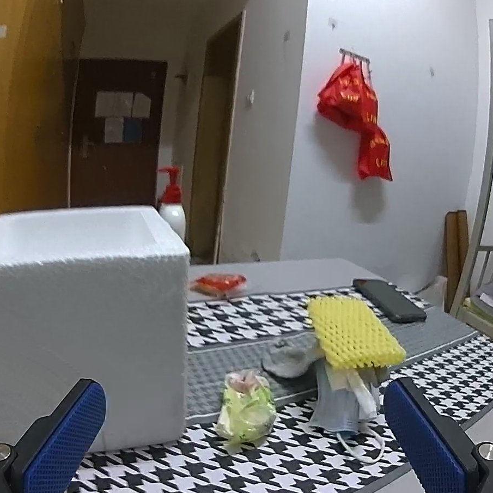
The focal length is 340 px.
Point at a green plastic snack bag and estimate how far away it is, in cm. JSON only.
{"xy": [245, 420], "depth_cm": 25.9}
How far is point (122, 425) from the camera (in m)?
0.225
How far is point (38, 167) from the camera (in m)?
1.752
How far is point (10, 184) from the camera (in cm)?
118.1
